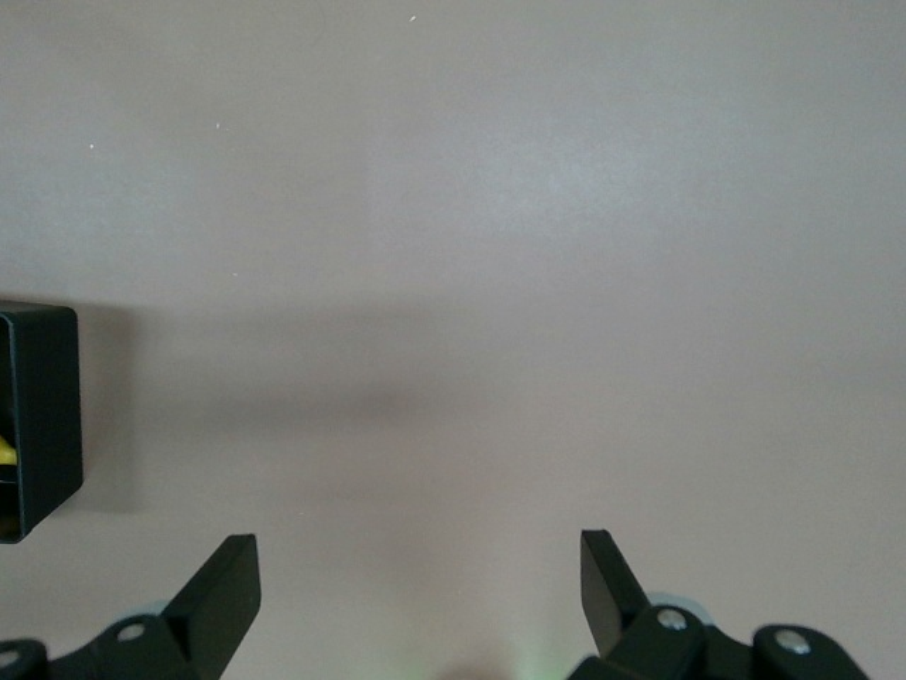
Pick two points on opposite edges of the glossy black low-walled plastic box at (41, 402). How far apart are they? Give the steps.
True size ≈ 22.5 cm
Edge pixels: (41, 305), (41, 519)
Size in pixels = 519 − 305 = 214 px
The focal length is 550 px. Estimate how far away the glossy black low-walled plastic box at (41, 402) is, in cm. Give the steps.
Distance = focal length × true size / size in pixels = 550 × 22.5 / 214 = 57.8 cm
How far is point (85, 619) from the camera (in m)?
0.69
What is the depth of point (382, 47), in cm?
55.5
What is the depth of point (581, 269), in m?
0.59
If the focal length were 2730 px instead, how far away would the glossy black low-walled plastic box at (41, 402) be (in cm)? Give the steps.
Distance = focal length × true size / size in pixels = 2730 × 22.5 / 214 = 287.0 cm
